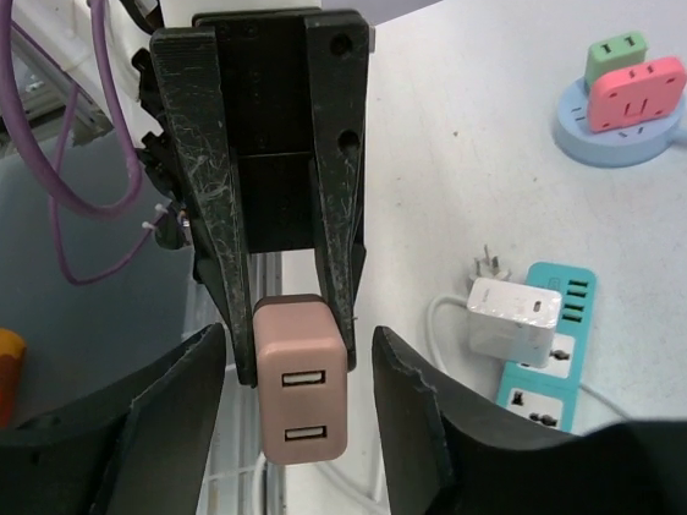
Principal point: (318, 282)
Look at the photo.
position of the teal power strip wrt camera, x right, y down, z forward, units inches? (6.0, 3.0, 12.8)
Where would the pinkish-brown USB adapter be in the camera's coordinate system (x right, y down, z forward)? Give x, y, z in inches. (-0.2, 0.7, 5.3)
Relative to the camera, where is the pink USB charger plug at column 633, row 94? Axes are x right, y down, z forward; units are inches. (10.0, -5.9, 15.0)
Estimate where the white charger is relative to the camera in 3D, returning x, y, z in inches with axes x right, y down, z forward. (4.9, 0.9, 11.9)
